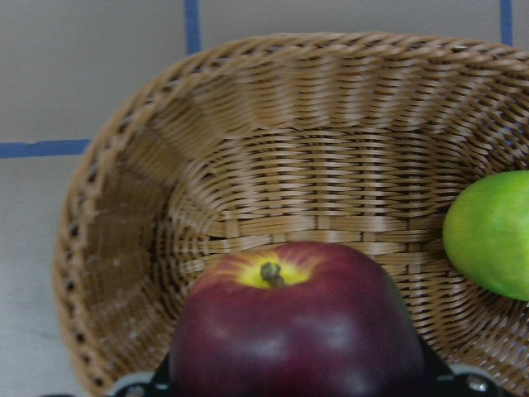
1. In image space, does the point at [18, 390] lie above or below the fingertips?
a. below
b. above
a
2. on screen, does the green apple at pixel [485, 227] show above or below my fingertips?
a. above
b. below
a
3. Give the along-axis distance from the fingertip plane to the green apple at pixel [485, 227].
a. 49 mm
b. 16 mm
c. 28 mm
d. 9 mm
a
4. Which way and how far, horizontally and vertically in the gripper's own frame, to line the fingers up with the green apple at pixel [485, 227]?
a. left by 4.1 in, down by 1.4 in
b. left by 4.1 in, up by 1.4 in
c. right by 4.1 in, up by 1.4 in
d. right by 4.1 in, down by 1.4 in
c
